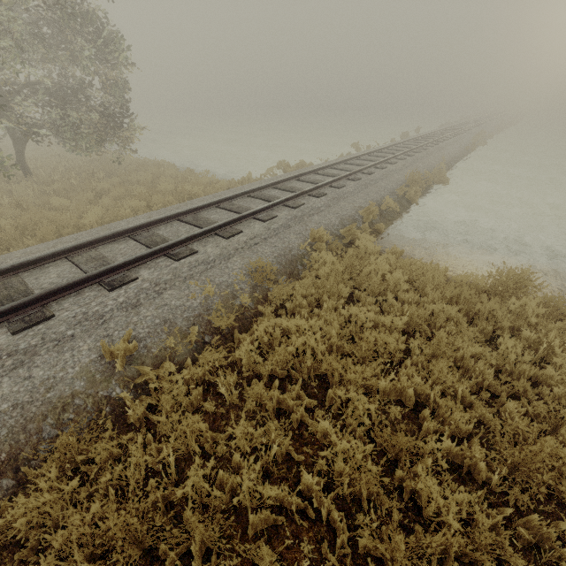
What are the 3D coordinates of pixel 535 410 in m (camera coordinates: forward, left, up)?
(3.77, -3.36, -1.70)

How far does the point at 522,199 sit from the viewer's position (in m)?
13.2

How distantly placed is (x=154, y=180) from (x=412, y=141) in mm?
18244

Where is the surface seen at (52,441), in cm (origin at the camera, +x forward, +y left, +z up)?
(332, 271, -186)

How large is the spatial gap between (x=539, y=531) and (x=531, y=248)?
27.1 feet

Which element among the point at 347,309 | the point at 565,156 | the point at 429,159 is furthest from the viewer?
the point at 565,156

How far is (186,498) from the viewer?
308 centimetres

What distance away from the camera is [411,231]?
366 inches

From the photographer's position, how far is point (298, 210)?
867 cm

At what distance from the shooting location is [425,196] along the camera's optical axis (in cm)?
1238

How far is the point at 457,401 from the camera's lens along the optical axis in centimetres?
352

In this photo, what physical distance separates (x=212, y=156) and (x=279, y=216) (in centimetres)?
1508

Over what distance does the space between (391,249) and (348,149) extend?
70.8ft

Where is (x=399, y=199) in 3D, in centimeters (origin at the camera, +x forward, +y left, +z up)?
(1096, -450, 324)

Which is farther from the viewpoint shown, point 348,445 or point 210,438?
point 210,438

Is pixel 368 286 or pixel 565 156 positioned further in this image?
pixel 565 156

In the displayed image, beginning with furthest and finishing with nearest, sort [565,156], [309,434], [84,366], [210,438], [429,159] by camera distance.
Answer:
[565,156], [429,159], [84,366], [309,434], [210,438]

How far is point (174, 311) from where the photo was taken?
4.89 metres

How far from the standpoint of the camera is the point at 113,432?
132 inches

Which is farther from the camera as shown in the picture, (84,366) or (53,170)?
(53,170)

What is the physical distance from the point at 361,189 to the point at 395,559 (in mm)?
10592

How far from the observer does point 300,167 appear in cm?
1495
